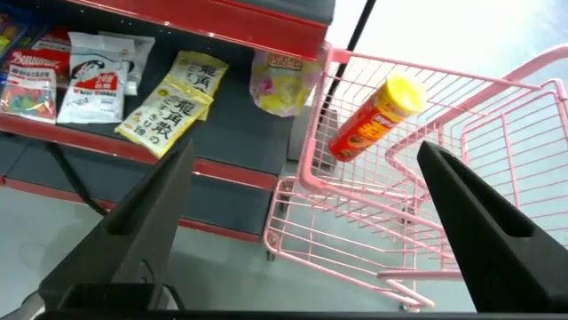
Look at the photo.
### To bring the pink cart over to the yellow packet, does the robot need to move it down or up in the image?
up

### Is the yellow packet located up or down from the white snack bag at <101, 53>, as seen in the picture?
down

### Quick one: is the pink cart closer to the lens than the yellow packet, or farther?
farther

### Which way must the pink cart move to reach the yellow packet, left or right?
left

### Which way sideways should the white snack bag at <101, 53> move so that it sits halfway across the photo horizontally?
right

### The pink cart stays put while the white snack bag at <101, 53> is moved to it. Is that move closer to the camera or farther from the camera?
farther

